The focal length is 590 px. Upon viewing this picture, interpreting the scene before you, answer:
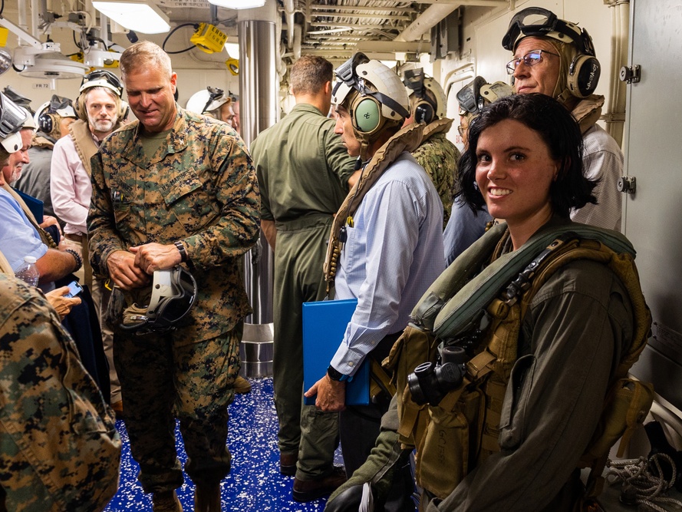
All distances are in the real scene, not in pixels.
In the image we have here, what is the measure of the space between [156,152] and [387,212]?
106 centimetres

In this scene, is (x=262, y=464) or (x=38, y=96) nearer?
(x=262, y=464)

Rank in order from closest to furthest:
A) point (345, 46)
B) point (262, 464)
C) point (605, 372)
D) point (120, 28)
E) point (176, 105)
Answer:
point (605, 372) < point (176, 105) < point (262, 464) < point (120, 28) < point (345, 46)

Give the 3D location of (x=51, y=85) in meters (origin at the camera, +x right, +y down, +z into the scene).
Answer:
(-3.34, -1.97, 6.71)

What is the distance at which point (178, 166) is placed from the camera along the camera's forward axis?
2.43 m

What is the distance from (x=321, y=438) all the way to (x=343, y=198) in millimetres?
1226

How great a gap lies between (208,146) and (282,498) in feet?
5.61

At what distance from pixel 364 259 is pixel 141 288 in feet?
3.09

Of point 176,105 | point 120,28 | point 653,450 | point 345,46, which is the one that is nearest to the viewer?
point 653,450

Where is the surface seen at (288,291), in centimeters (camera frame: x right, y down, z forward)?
(-28, 19, 314)

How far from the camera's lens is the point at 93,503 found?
3.45 feet

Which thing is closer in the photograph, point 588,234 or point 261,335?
point 588,234

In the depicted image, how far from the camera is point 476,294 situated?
4.46ft

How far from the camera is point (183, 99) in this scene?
10488 mm

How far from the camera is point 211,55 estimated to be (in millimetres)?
10172

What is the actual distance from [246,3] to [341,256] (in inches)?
78.4

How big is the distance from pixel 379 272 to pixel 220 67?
367 inches

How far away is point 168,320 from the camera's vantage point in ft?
7.24

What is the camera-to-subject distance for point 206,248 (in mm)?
2354

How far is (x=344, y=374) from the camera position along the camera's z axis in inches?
79.2

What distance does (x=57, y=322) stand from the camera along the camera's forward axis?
0.99 meters

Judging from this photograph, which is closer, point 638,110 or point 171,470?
point 638,110

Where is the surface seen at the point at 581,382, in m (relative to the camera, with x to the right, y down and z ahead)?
(0.49, 0.26, 1.22)
